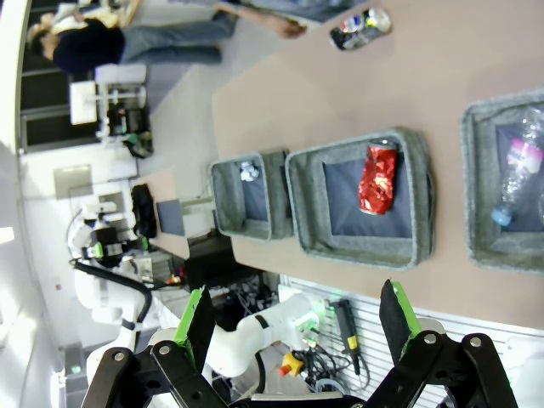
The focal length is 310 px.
I need the actual distance from the point at 167,75 to the point at 16,276, not the on-screen one. Use meters. Answer in JSON. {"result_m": 3.48}
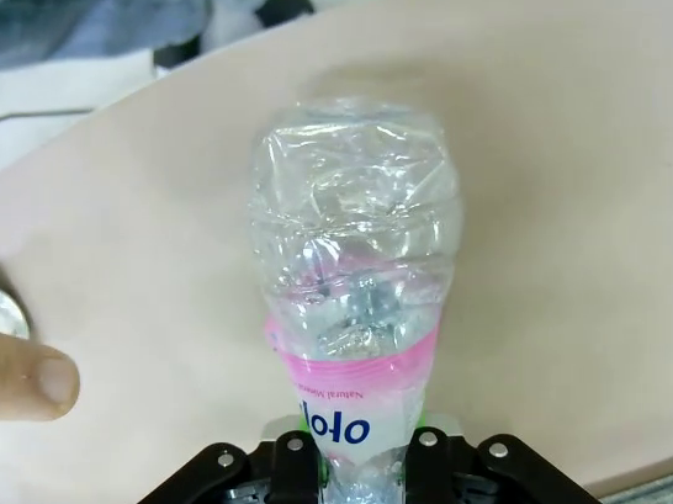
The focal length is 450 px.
I need the actual distance from the point at 128,97 to the point at 253,487, not the on-screen one. Use meters. Answer in JSON. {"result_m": 0.13}
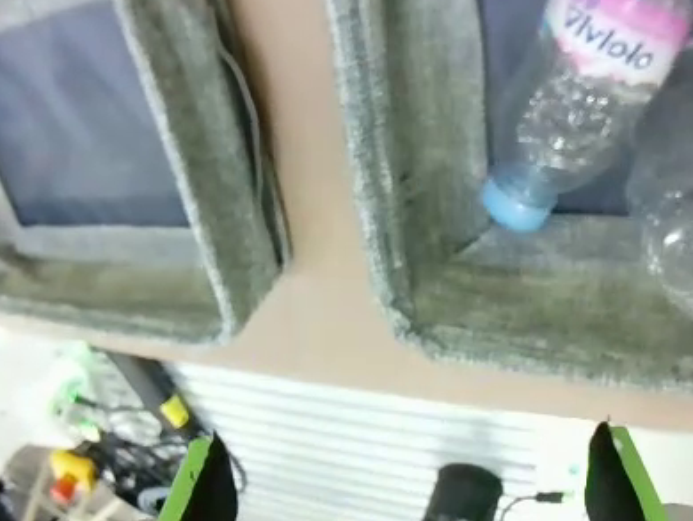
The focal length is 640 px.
I need the actual distance from the point at 487,507 to the point at 645,278, not the on-screen one. Use meters. Answer in JSON. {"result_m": 0.44}
